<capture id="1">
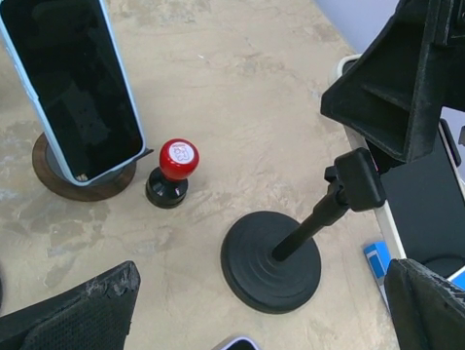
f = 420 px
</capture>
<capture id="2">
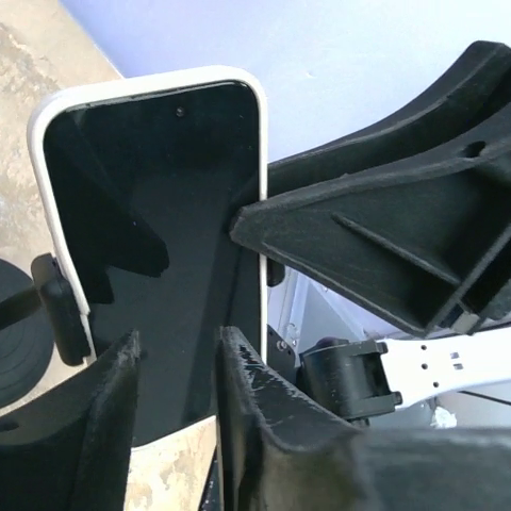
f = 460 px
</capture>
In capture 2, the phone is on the left.
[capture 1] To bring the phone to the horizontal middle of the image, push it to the right.
